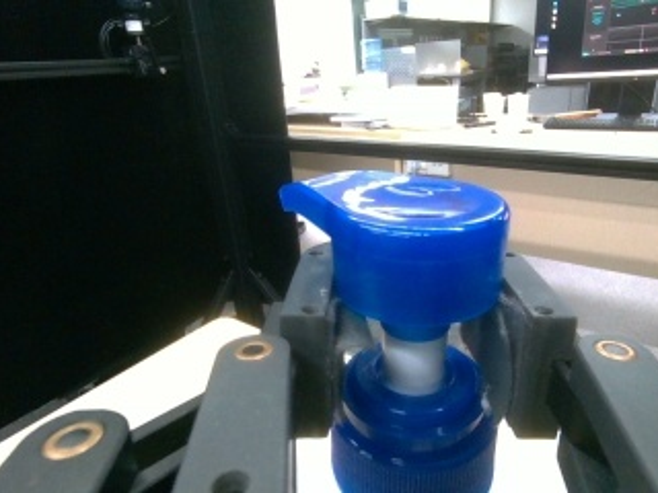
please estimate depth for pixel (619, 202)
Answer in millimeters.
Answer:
~1265 millimeters
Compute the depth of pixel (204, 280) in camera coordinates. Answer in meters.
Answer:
~1.612 meters
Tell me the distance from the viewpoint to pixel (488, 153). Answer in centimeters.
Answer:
~102.7 centimeters
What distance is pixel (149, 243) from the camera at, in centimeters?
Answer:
~143.4 centimeters
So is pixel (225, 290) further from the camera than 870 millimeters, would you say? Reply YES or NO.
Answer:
YES
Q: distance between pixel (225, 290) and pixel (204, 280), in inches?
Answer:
~3.1 inches
